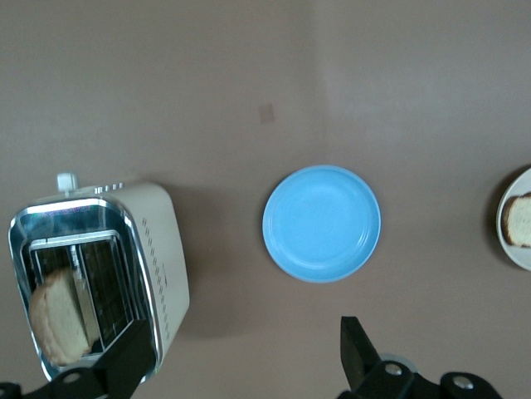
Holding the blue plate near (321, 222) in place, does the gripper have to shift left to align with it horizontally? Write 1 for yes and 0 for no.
0
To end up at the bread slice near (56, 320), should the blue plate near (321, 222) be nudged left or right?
left
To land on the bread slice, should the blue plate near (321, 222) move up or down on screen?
down
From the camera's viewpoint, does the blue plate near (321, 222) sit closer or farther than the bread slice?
farther
